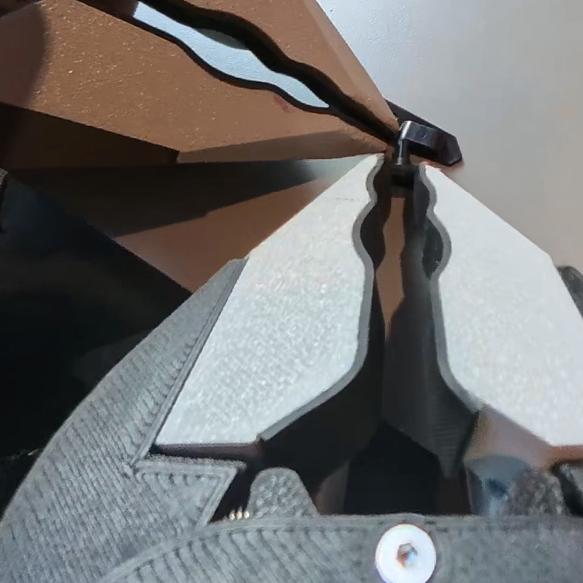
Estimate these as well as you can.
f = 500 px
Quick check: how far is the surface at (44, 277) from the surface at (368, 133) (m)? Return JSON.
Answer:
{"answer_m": 0.225}
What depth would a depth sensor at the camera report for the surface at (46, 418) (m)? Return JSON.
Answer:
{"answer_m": 0.226}
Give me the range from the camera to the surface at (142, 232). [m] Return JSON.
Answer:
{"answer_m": 0.172}
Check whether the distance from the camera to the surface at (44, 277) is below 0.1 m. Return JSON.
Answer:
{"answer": false}
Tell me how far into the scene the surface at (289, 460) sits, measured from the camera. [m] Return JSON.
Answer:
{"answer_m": 0.071}
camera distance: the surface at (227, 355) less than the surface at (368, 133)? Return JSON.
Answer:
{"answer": true}
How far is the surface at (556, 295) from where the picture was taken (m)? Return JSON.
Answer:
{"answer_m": 0.081}
